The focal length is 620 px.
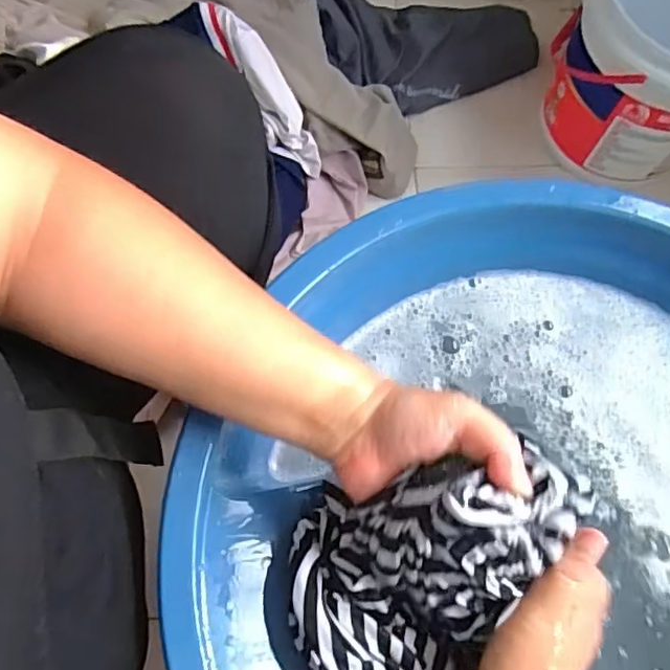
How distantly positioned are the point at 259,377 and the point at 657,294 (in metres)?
0.339

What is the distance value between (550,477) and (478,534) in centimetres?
4.4

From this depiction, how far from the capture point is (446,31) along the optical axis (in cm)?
102.8

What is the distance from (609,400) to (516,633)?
22.5cm

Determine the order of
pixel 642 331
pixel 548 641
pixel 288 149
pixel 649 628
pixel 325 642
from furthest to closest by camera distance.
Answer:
1. pixel 288 149
2. pixel 642 331
3. pixel 649 628
4. pixel 325 642
5. pixel 548 641

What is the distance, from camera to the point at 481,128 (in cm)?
99.7

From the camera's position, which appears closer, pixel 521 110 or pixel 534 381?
pixel 534 381

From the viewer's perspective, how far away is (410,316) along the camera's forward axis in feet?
1.626

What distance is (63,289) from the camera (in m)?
0.291

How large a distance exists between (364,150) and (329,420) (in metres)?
0.612

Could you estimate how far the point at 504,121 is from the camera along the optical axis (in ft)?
3.267

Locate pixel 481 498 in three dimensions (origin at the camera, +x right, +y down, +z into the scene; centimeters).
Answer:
(7.0, 7.9, 29.9)

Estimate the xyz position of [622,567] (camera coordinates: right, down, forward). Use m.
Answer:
(0.199, 0.162, 0.430)

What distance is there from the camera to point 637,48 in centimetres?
82.6

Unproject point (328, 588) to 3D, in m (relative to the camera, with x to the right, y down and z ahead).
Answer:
(-0.004, 0.149, 0.359)

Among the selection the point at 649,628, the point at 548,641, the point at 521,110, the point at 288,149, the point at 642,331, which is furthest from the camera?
the point at 521,110

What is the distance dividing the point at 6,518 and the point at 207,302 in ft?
0.436

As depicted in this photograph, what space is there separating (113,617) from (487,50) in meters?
0.996

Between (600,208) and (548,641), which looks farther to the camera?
(600,208)

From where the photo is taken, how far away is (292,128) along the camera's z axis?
84.7 centimetres

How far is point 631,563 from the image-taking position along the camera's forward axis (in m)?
0.428

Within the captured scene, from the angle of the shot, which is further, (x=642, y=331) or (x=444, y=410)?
(x=642, y=331)

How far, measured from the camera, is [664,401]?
0.474 m
